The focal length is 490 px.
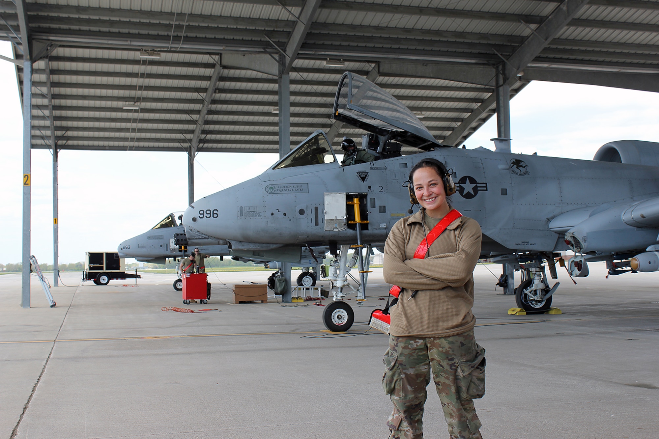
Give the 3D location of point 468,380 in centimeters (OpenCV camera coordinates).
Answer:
(62, 72, 223)

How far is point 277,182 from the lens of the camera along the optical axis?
25.6ft

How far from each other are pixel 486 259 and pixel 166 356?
26.0 ft

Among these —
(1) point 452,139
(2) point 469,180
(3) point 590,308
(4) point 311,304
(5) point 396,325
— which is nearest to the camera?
(5) point 396,325

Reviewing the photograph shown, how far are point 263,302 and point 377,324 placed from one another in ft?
39.9

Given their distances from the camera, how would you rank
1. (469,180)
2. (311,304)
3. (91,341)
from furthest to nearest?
(311,304) > (469,180) > (91,341)

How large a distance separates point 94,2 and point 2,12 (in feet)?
8.26

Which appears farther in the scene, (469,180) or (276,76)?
(276,76)

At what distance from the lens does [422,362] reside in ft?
7.61

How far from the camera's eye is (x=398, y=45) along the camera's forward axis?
1558cm

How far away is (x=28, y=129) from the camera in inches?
514

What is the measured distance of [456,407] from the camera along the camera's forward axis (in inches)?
87.6

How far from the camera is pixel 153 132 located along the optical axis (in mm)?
24297

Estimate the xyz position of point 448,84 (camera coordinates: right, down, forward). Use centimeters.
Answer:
(514, -583, 2138)

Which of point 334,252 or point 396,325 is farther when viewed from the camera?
point 334,252

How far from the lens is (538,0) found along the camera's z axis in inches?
559

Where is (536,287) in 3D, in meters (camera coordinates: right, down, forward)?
(4.13, 1.34, 9.84)

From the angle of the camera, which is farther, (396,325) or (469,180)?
(469,180)

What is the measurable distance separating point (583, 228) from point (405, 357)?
264 inches

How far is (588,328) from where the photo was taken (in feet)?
25.2

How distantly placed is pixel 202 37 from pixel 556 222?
11.4 m

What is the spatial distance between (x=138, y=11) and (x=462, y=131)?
630 inches

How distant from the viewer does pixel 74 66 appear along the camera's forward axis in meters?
18.4
